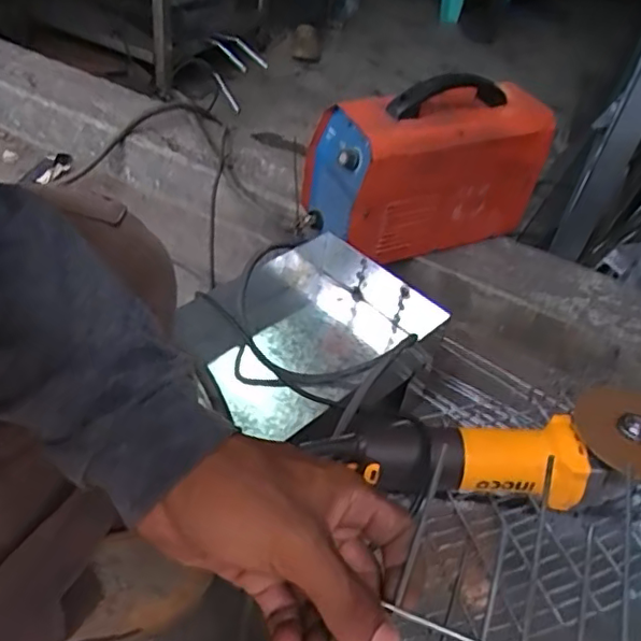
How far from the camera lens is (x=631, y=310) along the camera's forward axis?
0.918 meters

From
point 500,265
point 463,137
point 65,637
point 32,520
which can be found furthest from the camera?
point 500,265

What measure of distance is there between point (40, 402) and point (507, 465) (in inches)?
15.81

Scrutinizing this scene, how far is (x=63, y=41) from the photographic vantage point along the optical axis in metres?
2.073

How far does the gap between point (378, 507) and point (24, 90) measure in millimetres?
1156

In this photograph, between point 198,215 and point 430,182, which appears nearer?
point 430,182

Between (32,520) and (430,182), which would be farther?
(430,182)

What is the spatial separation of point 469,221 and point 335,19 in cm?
208.2

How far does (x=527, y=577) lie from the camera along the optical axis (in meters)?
0.530

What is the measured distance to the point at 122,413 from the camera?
0.850 feet

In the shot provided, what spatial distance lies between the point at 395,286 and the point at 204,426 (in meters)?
0.574

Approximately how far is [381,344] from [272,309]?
0.525 feet

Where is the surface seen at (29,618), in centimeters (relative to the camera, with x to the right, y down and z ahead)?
(-23.7, 24.4, 50.7)

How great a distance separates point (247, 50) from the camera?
6.311ft

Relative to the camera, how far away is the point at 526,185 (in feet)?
3.051

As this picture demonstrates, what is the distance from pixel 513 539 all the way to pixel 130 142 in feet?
2.928

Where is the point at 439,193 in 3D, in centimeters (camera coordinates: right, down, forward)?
(16.7, -17.9, 87.2)

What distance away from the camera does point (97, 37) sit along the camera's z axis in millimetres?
1987

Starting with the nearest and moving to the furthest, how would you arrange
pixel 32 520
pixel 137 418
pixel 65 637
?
pixel 137 418
pixel 32 520
pixel 65 637

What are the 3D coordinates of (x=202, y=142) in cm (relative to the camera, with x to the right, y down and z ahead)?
(-20.5, -30.9, 107.9)

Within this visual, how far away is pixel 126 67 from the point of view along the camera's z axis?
1998 millimetres

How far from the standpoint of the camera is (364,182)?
820 millimetres

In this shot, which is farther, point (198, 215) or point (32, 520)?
point (198, 215)
